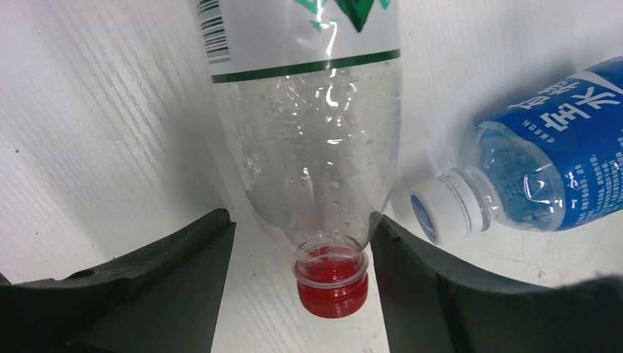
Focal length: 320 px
<question>Could you tell me the width of the red cap @ column 331, row 301? Round it.</question>
<answer>About 3cm</answer>
<question>At what distance from the camera does the bottle @ column 537, row 182 appear? Round it.</question>
<answer>About 13cm</answer>
